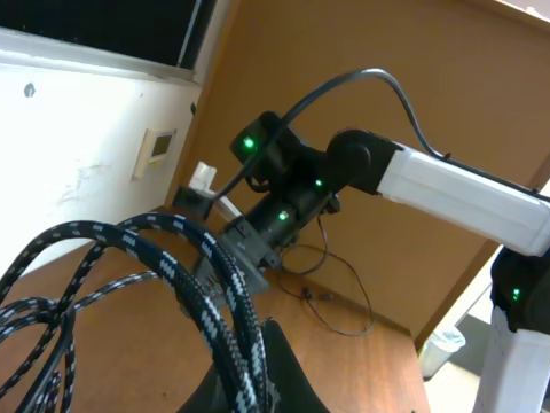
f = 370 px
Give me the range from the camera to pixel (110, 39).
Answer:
0.642 metres
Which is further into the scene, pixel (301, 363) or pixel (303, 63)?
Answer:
pixel (303, 63)
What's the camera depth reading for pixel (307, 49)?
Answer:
0.907 metres
